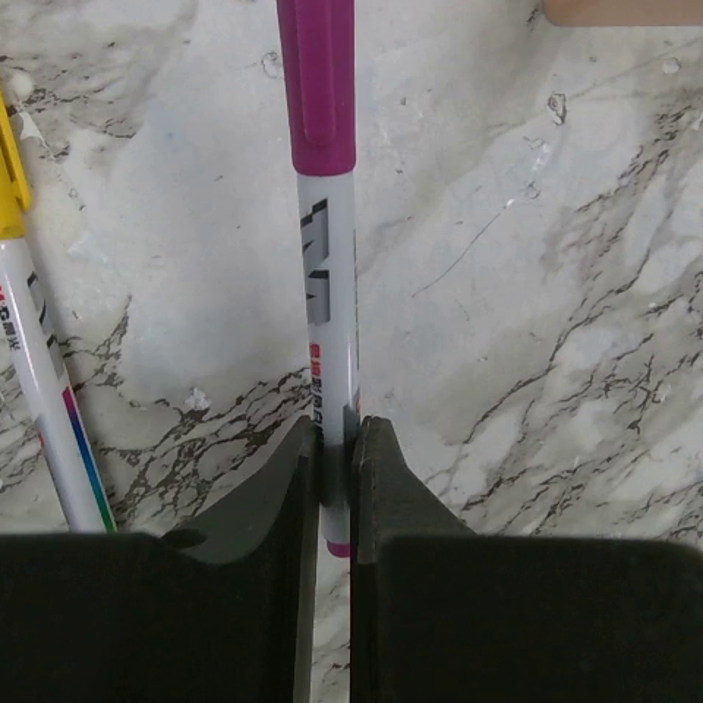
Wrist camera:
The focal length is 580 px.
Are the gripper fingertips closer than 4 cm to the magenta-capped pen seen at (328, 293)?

No

